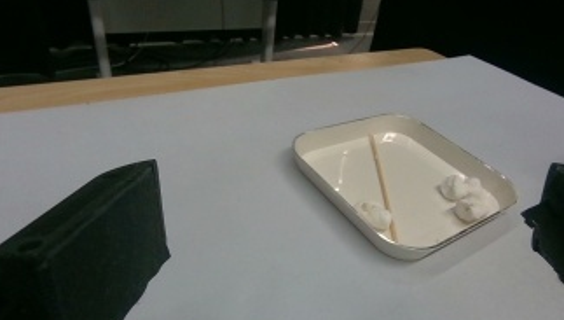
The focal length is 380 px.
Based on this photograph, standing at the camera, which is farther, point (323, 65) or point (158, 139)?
point (323, 65)

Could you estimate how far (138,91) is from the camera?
43.9cm

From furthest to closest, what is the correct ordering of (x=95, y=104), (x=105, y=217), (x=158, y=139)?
(x=95, y=104), (x=158, y=139), (x=105, y=217)

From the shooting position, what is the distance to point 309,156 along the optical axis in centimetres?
33.2

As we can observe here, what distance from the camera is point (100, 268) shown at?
69 millimetres

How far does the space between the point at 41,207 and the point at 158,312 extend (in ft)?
0.384

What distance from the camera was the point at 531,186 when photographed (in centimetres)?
33.4

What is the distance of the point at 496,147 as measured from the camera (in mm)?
385

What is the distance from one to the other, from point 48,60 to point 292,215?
1.552 m

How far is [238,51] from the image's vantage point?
2.170 m

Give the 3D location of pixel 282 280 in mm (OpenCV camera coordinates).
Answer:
(1, 72, 227)

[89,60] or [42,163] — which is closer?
[42,163]

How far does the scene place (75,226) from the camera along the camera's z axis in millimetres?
65

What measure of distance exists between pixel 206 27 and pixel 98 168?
159.4cm

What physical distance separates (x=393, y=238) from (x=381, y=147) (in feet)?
0.394

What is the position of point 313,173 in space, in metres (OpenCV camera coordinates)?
(0.025, 0.011, 0.290)

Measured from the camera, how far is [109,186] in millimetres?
78
